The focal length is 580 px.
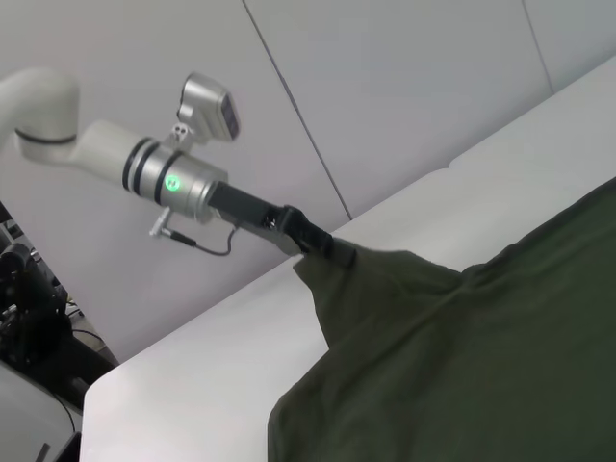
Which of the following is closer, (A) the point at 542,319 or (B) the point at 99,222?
(A) the point at 542,319

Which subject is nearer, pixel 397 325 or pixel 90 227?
pixel 397 325

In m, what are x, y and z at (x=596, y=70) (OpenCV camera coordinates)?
(0.445, -0.256, 0.929)

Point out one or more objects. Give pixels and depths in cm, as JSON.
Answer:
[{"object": "cloth", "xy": [480, 355], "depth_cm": 45.4}, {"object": "pale wall", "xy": [386, 88], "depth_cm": 85.6}]

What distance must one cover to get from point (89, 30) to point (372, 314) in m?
0.48

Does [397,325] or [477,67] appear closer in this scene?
[397,325]

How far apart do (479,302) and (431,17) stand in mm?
506

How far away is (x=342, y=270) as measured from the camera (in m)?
0.59

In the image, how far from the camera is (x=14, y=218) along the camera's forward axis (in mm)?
735

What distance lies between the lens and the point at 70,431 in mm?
1641

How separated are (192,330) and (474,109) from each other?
0.54m

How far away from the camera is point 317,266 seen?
60.6cm

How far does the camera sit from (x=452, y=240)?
25.78 inches

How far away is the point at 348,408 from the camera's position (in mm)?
470

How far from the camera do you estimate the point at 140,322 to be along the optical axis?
0.82 m

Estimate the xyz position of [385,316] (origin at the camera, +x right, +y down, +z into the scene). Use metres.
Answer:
(0.068, 0.079, 0.556)

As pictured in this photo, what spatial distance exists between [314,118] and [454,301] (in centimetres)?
40.0

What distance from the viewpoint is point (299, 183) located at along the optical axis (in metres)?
0.85
